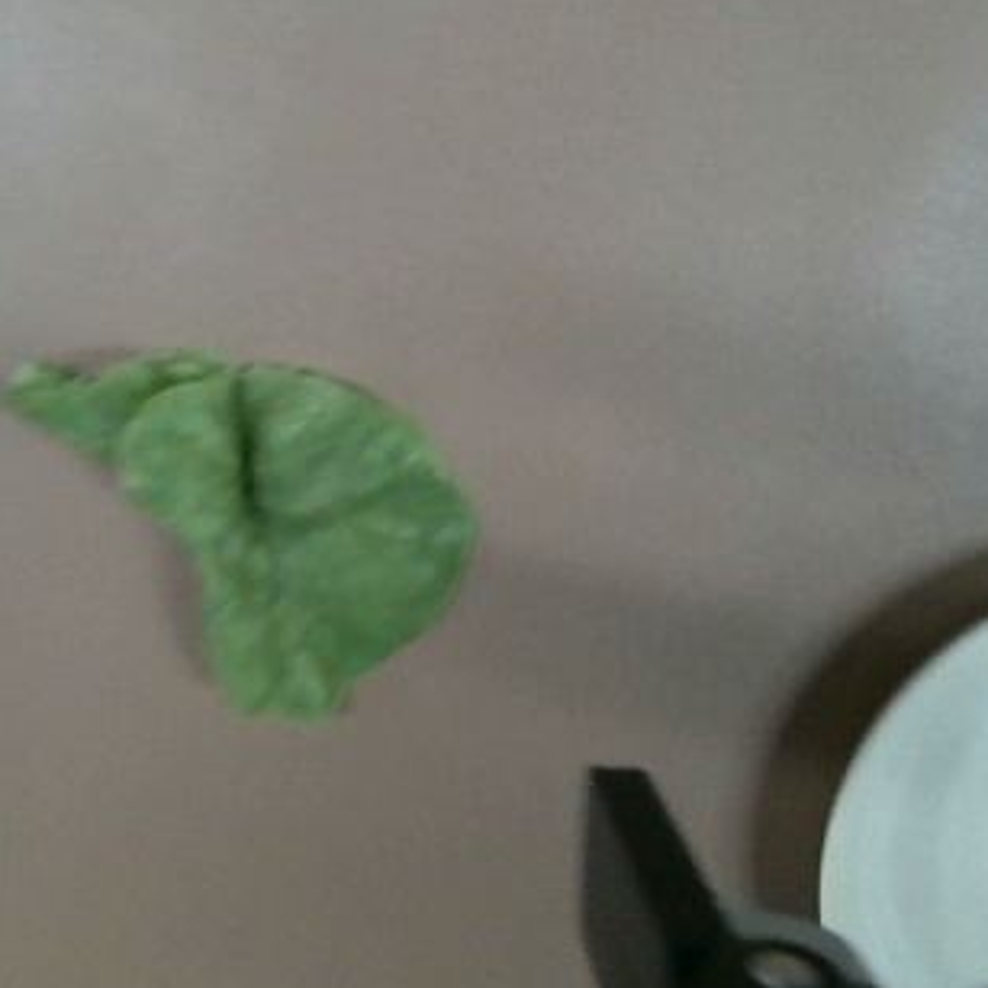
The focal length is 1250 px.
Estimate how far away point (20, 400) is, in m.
0.379
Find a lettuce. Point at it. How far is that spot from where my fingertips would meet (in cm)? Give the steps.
Where the fingertips would meet: at (237, 833), depth: about 16.4 cm
Lettuce: at (278, 526), depth: about 37.1 cm
Ahead = object depth - fingertip depth = 37.1 - 16.4 = 20.7 cm
Right of the fingertips: about -0.1 cm
Down from the fingertips: about -1.3 cm
Distance = sqrt(ahead^2 + right^2 + down^2) = sqrt(20.7^2 + (-0.1)^2 + (-1.3)^2) = 20.7 cm
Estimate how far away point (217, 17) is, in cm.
36.5
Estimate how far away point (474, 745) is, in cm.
39.0
